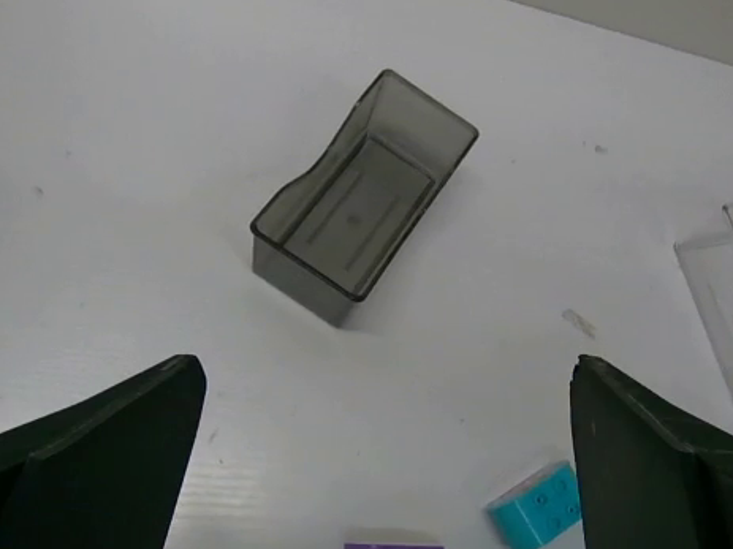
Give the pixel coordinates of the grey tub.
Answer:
(363, 201)

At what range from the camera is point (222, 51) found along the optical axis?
0.485m

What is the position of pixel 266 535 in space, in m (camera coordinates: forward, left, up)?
(0.360, 0.058, -0.154)

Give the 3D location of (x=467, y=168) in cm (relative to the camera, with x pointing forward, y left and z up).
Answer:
(49.7, -8.1, 8.4)

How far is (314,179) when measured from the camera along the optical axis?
0.434 meters

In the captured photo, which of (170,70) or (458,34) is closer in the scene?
(170,70)

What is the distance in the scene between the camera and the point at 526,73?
0.551 m

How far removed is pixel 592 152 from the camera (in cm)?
53.4

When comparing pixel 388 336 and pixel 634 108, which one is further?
pixel 634 108

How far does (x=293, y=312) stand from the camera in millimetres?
418

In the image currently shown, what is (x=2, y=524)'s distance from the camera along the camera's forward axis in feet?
0.244

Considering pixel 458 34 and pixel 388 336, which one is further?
pixel 458 34

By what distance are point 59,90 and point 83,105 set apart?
19mm

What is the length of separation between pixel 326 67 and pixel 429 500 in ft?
1.103

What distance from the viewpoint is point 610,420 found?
112 mm

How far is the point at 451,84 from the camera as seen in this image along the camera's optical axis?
0.526 metres

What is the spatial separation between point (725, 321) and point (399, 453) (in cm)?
30.4

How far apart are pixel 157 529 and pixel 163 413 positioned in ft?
0.073
